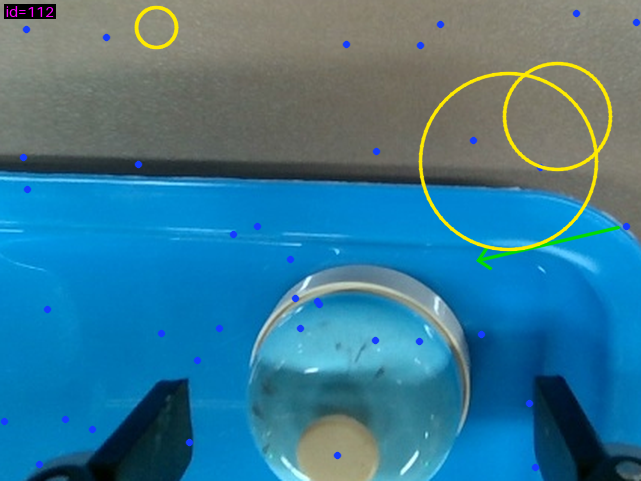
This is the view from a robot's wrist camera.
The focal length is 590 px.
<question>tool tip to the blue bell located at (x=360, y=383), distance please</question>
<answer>roughly 2.7 centimetres</answer>
